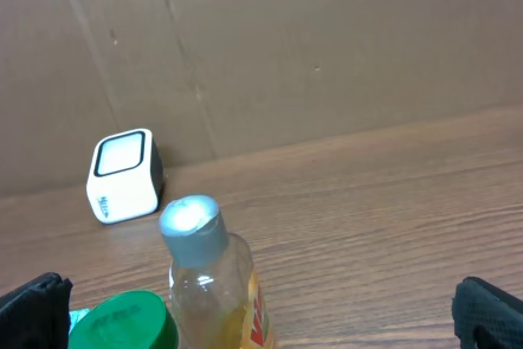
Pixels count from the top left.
After a left-right mirror of this image, would the green-lidded jar sit in the left or right half?
=> Right.
To make the yellow bottle at (218, 297)'s bounding box enclose the green-lidded jar as well, do you extend it on the right or left side?
=> Left.
